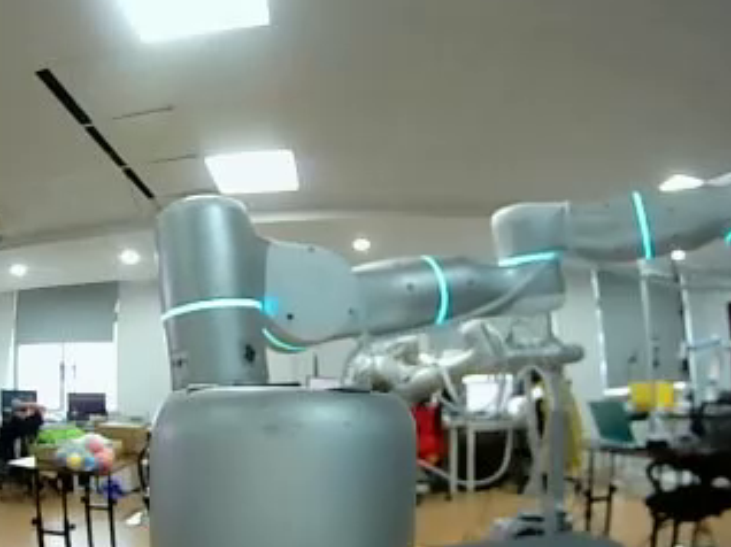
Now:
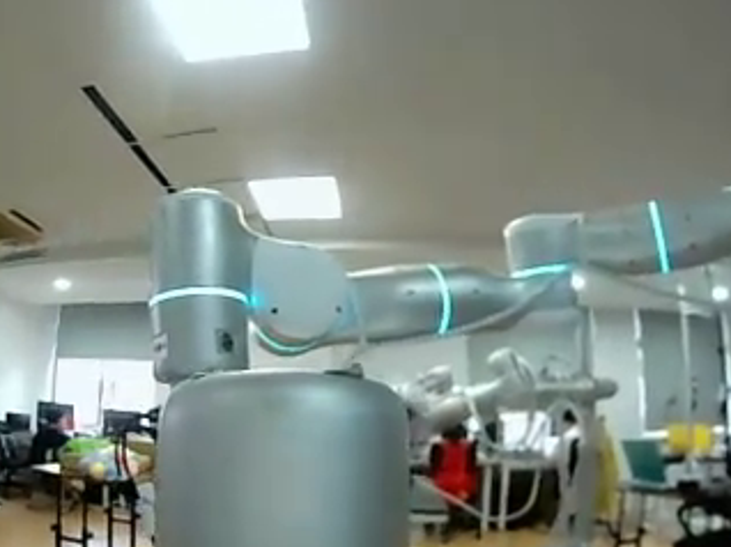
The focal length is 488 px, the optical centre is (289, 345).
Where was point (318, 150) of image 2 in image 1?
[277, 125]
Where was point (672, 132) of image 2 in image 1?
[632, 102]
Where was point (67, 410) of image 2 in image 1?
[31, 396]
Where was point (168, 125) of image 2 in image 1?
[124, 105]
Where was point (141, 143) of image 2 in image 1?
[96, 125]
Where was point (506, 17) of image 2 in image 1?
out of view
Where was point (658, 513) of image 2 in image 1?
[627, 470]
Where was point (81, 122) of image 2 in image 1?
[35, 108]
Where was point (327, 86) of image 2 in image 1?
[286, 61]
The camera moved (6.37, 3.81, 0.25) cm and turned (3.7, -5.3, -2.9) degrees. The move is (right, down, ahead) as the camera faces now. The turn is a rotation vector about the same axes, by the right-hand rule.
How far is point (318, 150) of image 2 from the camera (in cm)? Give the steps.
Same point in image 1: (277, 125)
Lens distortion: too large to triangulate
Estimated depth ≈ 280.6 cm
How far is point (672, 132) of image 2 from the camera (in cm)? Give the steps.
Same point in image 1: (632, 102)
Lens distortion: too large to triangulate
Estimated depth ≈ 201.2 cm
